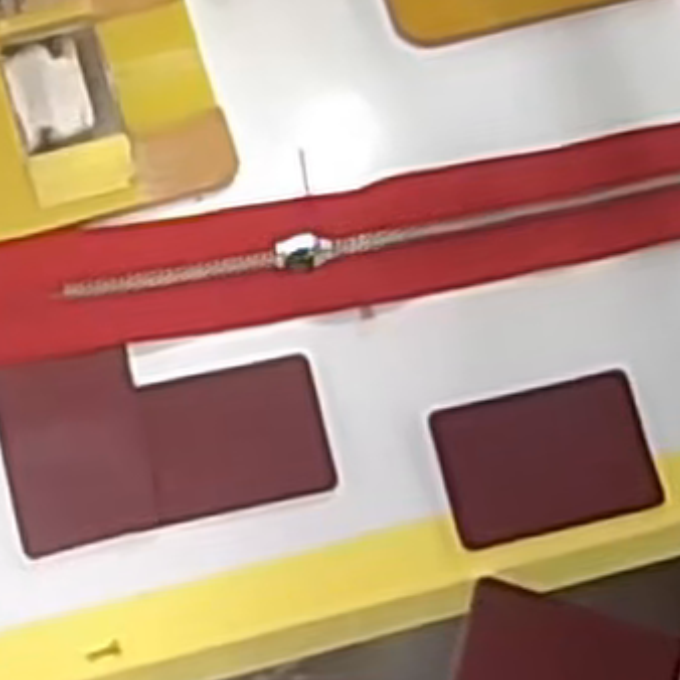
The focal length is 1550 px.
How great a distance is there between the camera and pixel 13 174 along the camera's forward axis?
1.267ft

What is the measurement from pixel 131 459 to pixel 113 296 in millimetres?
41

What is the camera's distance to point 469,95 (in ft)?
1.335

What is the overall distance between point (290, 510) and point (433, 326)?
58 mm

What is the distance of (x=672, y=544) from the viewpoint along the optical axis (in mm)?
386

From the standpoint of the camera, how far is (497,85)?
408 mm

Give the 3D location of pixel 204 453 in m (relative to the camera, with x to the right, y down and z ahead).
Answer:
(-0.034, 0.028, 0.382)

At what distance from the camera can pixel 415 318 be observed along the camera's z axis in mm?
391

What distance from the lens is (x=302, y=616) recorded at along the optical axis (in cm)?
37.5

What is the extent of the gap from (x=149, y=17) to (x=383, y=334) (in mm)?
105

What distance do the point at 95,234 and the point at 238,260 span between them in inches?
1.45

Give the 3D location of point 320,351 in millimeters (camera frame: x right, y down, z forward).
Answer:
(-5, 3, 389)

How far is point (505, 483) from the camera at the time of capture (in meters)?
0.385

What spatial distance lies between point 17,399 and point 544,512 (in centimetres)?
13.2

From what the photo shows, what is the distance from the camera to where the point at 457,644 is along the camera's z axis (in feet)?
1.236

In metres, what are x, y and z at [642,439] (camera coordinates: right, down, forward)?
(0.075, 0.024, 0.391)

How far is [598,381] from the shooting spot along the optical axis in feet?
1.293

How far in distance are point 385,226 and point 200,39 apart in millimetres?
70
